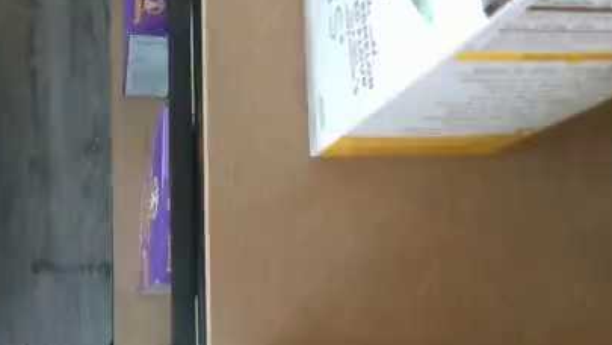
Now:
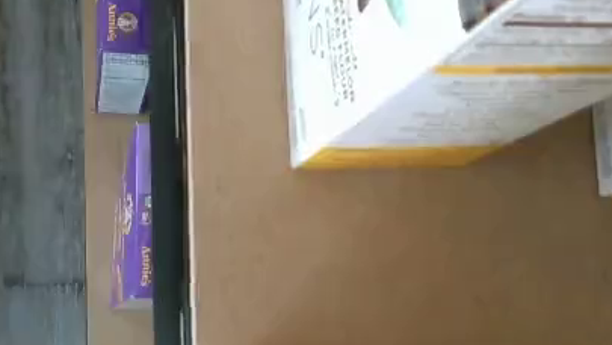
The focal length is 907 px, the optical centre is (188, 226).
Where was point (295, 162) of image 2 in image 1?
[314, 151]
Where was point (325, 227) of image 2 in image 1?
[345, 218]
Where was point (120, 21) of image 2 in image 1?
[147, 4]
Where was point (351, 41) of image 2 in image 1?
[370, 26]
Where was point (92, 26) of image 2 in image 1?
[120, 8]
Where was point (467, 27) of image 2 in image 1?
[489, 12]
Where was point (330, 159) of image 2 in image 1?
[350, 148]
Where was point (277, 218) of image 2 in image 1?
[295, 209]
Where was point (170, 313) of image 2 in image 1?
[185, 305]
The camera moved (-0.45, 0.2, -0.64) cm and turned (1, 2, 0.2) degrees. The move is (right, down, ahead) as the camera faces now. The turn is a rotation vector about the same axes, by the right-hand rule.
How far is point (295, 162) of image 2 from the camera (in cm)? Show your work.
In image 1: (314, 151)
Lens distortion: small
Without the rotation = (314, 151) rotated by (-1, -2, -0.2) degrees = (281, 167)
Parallax in x = 281 − 295 = -14 px
Pixels from centre = 281 − 188 = 93 px
Depth = (focal length × move right − pixels from centre × move ahead) / parallax = (907 × (-0.45) − 93 × (-0.64)) / (-14) = (-408.15 − (-59.52)) / (-14) = -348.63 / (-14) = 24.9 cm
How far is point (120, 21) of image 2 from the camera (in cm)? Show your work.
In image 1: (147, 4)
Lens distortion: small
Without the rotation = (147, 4) rotated by (-1, -2, -0.2) degrees = (115, 20)
Parallax in x = 115 − 120 = -5 px, too small to triangulate
Depth by eye ≈ 73.8 cm
